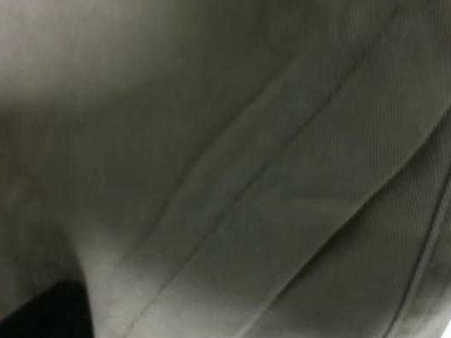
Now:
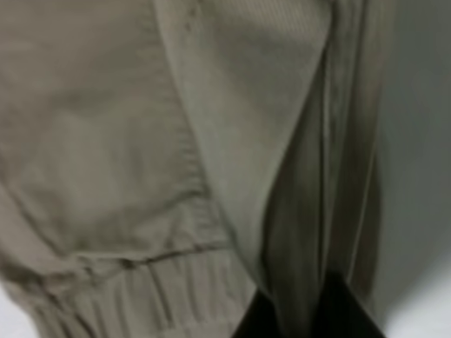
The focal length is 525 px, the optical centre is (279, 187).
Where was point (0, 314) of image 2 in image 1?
out of view
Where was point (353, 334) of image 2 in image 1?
on the gripper
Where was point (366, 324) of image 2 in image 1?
on the gripper
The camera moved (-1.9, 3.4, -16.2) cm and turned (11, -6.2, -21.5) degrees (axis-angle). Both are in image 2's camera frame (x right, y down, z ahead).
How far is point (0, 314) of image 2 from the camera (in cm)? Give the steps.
Same point in image 1: out of view, so can't triangulate
Estimated depth ≈ 30.6 cm
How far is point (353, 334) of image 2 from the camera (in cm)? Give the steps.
Same point in image 1: it moves with the camera, so can't triangulate
Estimated depth ≈ 9.4 cm
